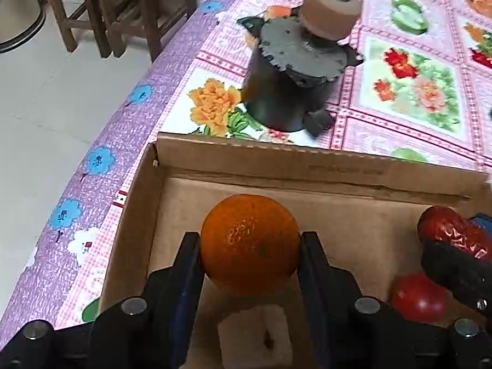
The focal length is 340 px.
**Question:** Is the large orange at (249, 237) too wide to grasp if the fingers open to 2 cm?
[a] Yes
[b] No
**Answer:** a

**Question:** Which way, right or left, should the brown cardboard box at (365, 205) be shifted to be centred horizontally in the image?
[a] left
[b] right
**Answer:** a

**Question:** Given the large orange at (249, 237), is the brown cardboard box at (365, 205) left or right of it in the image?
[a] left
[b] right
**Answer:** b

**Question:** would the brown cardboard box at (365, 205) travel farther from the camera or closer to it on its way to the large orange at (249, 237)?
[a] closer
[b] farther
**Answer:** a

